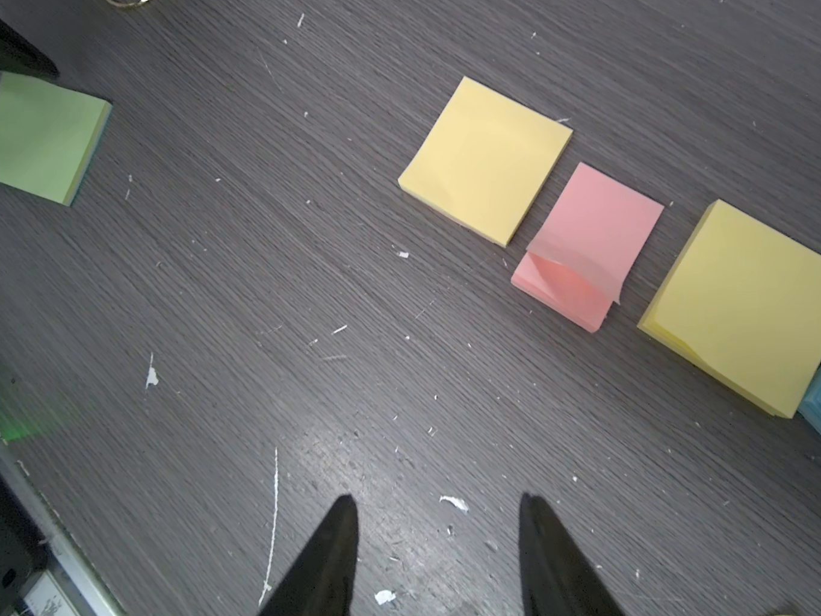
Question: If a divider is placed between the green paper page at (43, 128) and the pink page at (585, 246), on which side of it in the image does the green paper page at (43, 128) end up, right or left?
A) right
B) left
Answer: B

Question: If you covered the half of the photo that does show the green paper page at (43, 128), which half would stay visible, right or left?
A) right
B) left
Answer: A

